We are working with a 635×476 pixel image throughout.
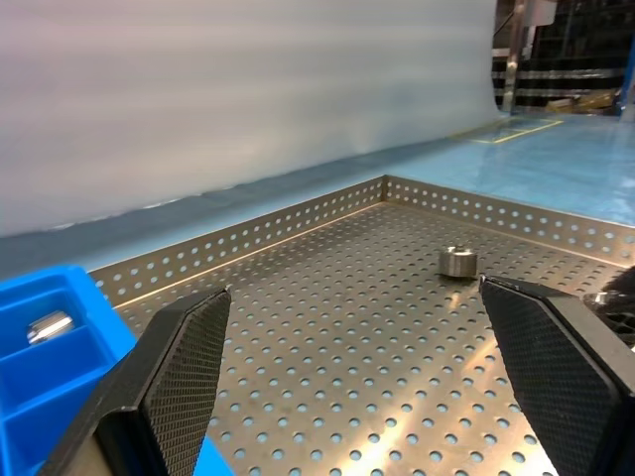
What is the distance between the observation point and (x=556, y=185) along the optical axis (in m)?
0.607

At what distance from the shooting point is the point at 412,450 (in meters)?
0.219

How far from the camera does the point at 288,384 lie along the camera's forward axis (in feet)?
0.876

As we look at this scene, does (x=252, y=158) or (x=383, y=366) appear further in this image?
(x=252, y=158)

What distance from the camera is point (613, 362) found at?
0.206 feet

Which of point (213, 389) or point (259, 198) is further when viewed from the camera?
point (259, 198)

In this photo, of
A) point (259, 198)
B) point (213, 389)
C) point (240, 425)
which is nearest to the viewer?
point (213, 389)

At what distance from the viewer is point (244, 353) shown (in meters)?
0.297

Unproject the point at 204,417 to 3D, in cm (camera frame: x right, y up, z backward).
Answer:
(-2.4, -3.8, -8.3)

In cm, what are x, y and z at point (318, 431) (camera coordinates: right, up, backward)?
(0.1, -11.4, -23.3)

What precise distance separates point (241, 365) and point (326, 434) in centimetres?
8.6

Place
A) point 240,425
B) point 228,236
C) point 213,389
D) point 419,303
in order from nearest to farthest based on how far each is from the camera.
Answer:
1. point 213,389
2. point 240,425
3. point 419,303
4. point 228,236

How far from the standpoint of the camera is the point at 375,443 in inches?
8.81

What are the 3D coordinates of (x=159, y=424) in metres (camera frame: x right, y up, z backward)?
(-0.026, -0.030, -0.063)

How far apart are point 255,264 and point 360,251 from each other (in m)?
0.116

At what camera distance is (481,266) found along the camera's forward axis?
39.1cm

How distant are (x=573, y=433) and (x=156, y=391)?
0.072 metres

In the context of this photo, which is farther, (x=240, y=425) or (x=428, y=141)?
(x=428, y=141)

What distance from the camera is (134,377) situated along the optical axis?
64 millimetres

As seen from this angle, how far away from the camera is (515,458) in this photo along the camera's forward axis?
0.212 meters

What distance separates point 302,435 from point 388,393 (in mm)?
64

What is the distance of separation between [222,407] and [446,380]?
149mm

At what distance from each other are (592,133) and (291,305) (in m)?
0.980
